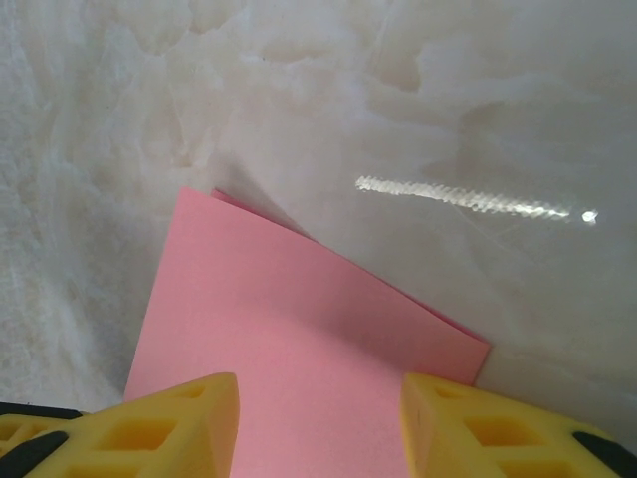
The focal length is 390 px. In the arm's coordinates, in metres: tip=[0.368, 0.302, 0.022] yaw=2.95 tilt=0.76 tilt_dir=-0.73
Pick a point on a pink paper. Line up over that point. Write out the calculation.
Pink paper: at (253, 301)
Where the gripper would land: (350, 374)
Offset right in the image ~ -0.036 m
Offset up in the image ~ 0.014 m
Image right, in the arm's axes = (cos(yaw), sin(yaw)) = (cos(2.95), sin(2.95)) = (-0.982, 0.190)
Image up, in the arm's axes = (-sin(yaw), cos(yaw)) = (-0.190, -0.982)
Move = offset right * image right + offset up * image up = -0.036 * (-0.982, 0.190) + 0.014 * (-0.190, -0.982) = (0.033, -0.021) m
Goal = tip + move = (0.368, 0.302) + (0.033, -0.021) = (0.401, 0.281) m
Length of the move = sqrt(0.033**2 + (-0.021)**2) = 0.039 m
Lined up already (within 0.02 m)? 0.039 >= 0.02, so no
